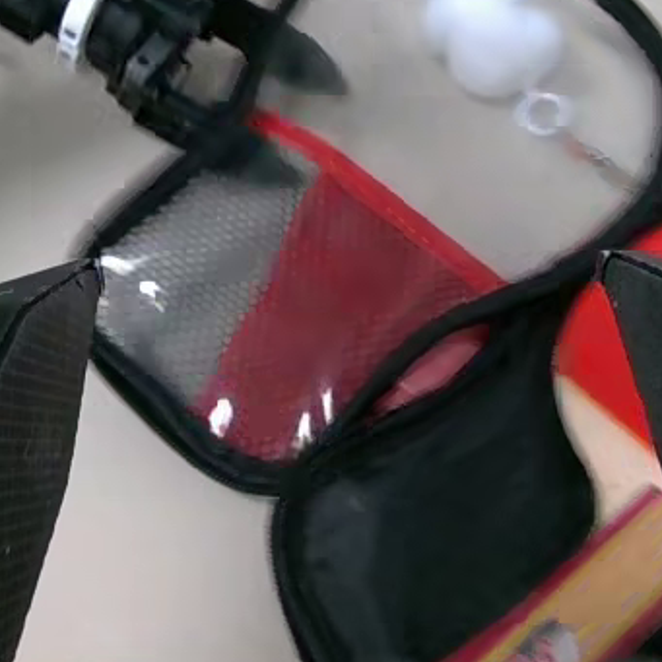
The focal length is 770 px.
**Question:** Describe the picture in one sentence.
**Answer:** A blurry close-up from a gripper's camera shows an open black-edged pouch with red trim on a pale surface, with several other items around it.

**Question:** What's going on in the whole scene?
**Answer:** An open pouch with black edging lies on a light surface, and a black robotic gripper reaches in near its top left. Fluffy white round things and a small white ring sit at the top right, while red and tan items are at the lower right. Dark gripper fingers frame the left and right sides of the view.

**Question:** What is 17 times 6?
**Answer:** It's 102

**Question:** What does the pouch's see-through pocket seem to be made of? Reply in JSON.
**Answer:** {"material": "clear plastic and mesh"}

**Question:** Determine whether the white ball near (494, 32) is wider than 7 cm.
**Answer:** no

